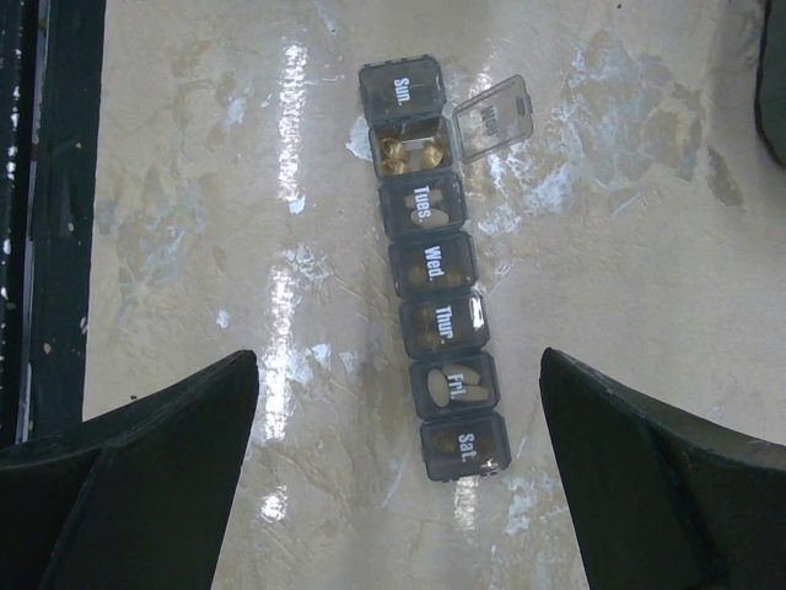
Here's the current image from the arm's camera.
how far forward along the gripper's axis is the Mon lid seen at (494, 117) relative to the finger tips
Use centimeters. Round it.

15 centimeters

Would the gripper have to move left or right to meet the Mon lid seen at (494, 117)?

right

